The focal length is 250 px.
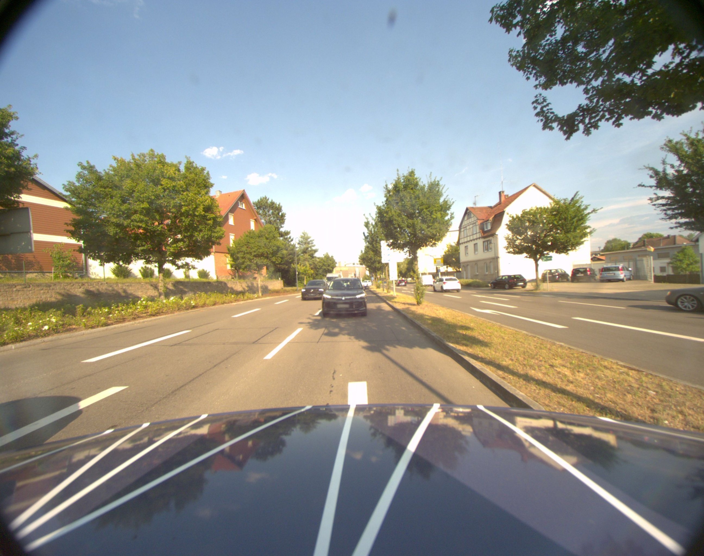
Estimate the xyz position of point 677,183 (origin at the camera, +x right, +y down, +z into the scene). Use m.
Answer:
(13.95, -4.19, 10.64)

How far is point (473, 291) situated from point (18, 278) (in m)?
34.4

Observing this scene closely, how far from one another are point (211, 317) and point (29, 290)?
1175 cm

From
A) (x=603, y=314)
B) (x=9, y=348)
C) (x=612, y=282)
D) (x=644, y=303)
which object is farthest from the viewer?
(x=612, y=282)

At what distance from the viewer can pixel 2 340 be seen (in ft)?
23.5

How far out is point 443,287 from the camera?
23.3 metres

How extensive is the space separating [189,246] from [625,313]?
913 inches

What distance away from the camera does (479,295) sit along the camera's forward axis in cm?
1953

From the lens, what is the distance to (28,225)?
25.0ft

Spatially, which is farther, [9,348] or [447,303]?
[447,303]

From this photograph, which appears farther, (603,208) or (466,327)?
(603,208)

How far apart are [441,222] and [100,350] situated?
1184 centimetres

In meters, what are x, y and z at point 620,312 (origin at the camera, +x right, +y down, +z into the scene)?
(10.52, 1.25, 9.74)

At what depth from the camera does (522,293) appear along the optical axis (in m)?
20.4

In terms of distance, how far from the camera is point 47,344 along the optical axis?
6.98 m

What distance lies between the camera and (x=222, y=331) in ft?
28.1

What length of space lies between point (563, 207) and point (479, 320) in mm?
15960

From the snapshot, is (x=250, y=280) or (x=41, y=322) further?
(x=250, y=280)

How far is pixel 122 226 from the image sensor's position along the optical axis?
36.8ft

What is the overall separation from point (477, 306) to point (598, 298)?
27.6ft

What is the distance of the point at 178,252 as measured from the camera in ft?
48.6

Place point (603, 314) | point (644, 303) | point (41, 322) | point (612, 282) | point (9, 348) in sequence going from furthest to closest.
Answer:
point (612, 282) > point (644, 303) > point (603, 314) > point (41, 322) > point (9, 348)

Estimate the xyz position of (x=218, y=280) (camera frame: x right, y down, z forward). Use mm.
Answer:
(-15706, -76, 28716)
